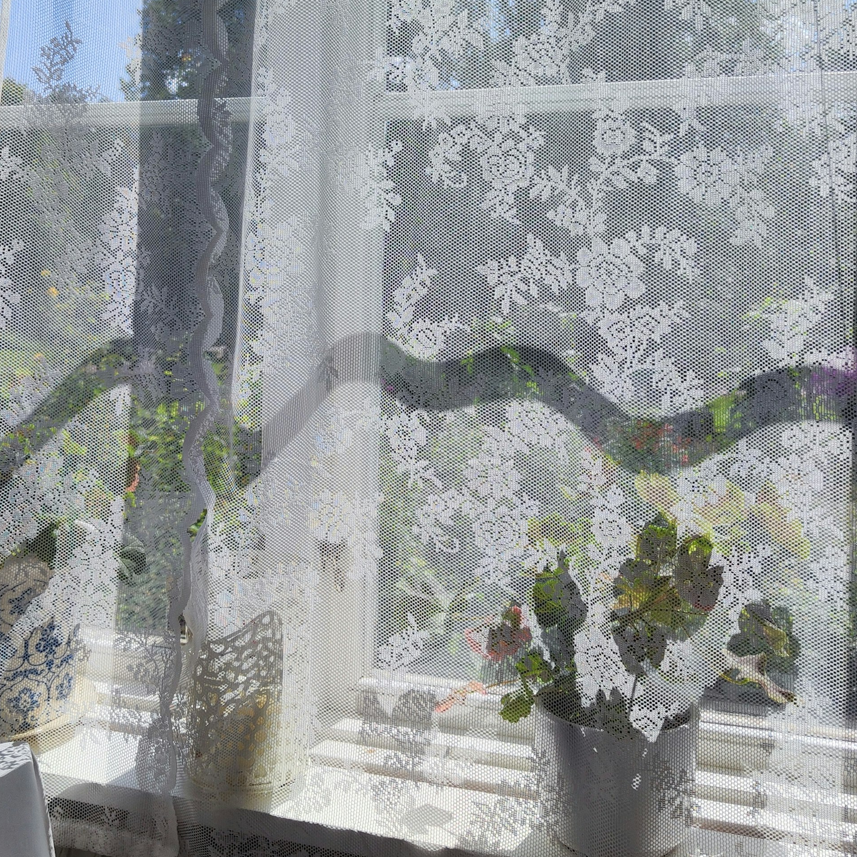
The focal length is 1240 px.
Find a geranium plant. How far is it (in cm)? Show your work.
Pixel: (630, 625)
Endpoints: (438, 704), (782, 608)
Apparent size = sqrt((782 - 438)^2 + (704 - 608)^2) = 357 px
Actual size ≈ 33.4 cm
Distance = focal length * actual size / apparent size = 1240 * 33.4 / 357 = 116.0 cm
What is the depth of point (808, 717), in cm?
114.6
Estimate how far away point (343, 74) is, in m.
1.252
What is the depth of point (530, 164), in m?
1.201
